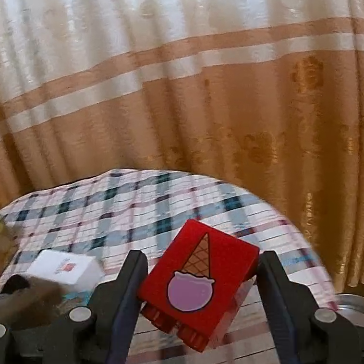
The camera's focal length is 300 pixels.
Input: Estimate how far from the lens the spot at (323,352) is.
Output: roughly 6.2 centimeters
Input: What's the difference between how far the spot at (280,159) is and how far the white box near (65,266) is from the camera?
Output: roughly 35.2 centimeters
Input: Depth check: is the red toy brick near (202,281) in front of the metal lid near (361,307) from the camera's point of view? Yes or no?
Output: yes
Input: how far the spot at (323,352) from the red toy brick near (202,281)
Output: roughly 4.8 centimeters
